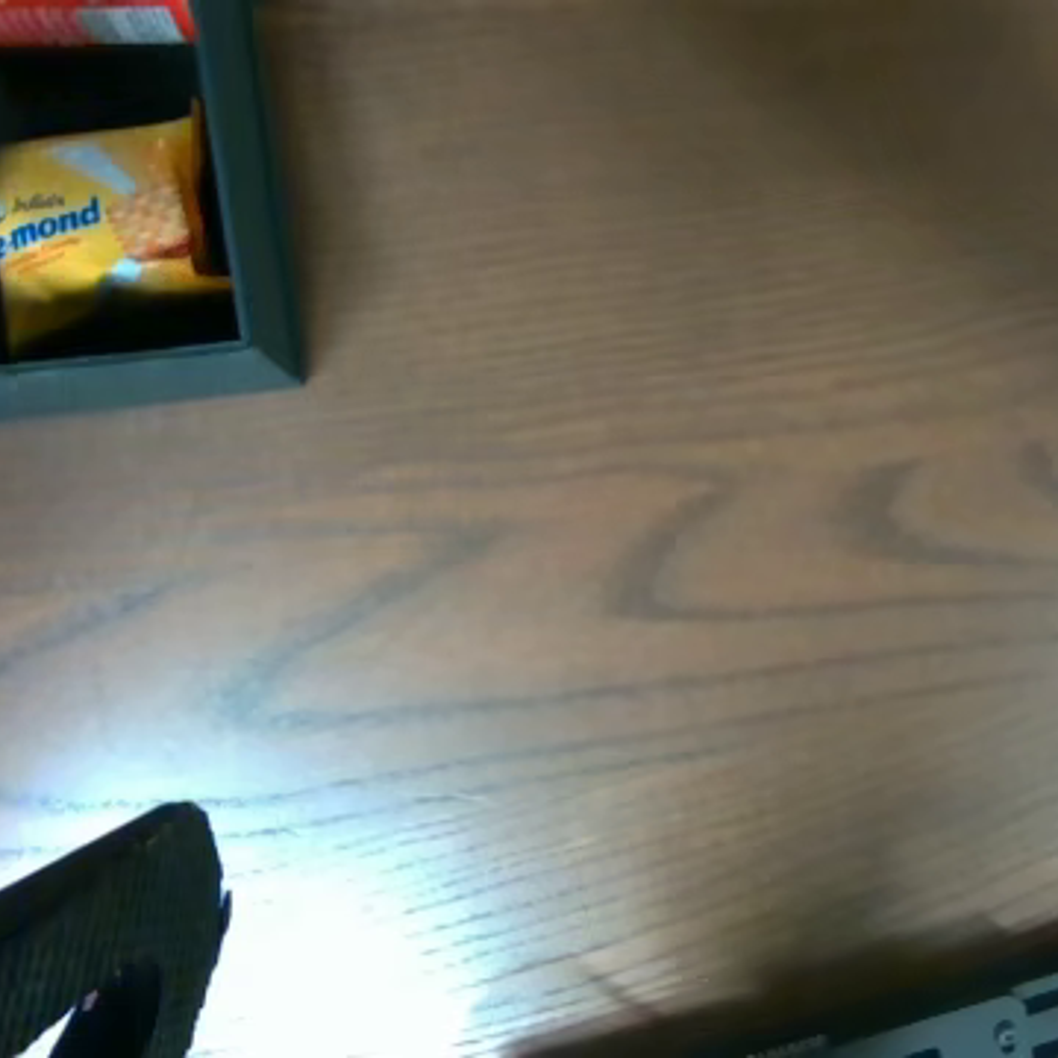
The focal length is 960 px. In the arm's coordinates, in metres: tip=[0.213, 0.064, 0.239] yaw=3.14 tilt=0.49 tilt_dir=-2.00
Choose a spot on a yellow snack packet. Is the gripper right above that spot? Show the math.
Yellow snack packet: at (83, 192)
Going straight down, the gripper lands at: (519, 634)
Gap right in the image ≈ -0.131 m
Gap up in the image ≈ 0.136 m
Image right, in the arm's axes = (cos(yaw), sin(yaw)) = (cos(3.14), sin(3.14)) = (-1.000, 0.002)
Image up, in the arm's axes = (-sin(yaw), cos(yaw)) = (-0.002, -1.000)
Move = gap right × image right + gap up × image up = -0.131 × (-1.000, 0.002) + 0.136 × (-0.002, -1.000) = (0.131, -0.136) m
Target = tip + move = (0.213, 0.064) + (0.131, -0.136) = (0.344, -0.072) m
Length of the move = √(0.131² + (-0.136)²) = 0.189 m
Lined up (within 0.02 m)? 0.189 ≥ 0.02, so no
